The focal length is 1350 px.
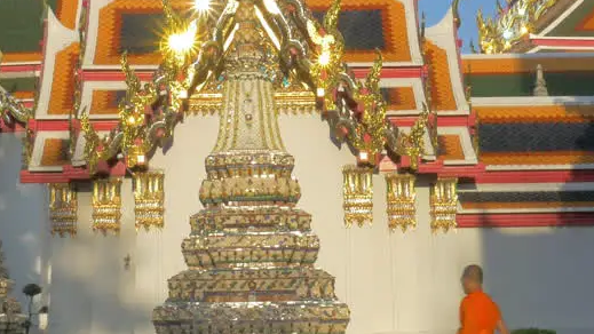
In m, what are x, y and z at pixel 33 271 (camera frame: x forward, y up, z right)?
(28.16, -2.17, -5.47)

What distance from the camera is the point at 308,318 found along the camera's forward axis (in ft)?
36.9

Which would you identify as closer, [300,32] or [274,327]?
[274,327]

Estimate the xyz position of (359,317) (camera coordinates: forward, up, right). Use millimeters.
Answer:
(16711, -1830, 764)

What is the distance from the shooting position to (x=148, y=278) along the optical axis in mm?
16427

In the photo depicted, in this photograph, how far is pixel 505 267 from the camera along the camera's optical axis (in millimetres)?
18436

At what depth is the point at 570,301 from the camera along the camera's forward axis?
725 inches

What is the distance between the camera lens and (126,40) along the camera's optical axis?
18.7 meters

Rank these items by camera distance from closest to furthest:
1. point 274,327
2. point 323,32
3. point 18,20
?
point 274,327 → point 323,32 → point 18,20

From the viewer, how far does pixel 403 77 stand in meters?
18.6

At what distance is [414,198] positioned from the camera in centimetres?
1697

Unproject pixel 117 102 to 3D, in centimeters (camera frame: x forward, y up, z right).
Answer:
(1805, 86, -241)

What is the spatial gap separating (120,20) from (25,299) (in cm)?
983

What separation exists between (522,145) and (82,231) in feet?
20.5

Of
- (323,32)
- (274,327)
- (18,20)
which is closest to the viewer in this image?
(274,327)

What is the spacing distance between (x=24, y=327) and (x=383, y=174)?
8852 mm

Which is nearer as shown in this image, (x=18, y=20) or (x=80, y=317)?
(x=80, y=317)

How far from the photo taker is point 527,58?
2678cm

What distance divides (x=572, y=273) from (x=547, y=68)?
926 cm

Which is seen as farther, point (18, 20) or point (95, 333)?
point (18, 20)

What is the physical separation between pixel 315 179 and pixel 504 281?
10.9 feet

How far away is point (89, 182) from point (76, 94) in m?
2.01

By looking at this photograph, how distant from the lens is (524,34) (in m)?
29.9
